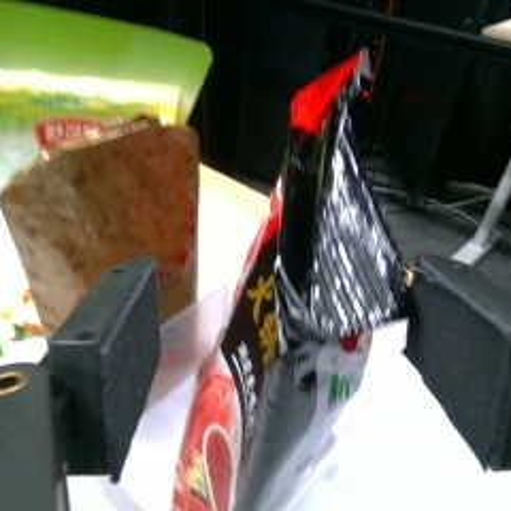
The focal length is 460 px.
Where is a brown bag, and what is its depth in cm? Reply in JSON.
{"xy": [99, 207], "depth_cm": 19.1}
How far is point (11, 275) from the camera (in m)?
0.261
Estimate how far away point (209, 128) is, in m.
1.598
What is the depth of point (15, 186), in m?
0.172
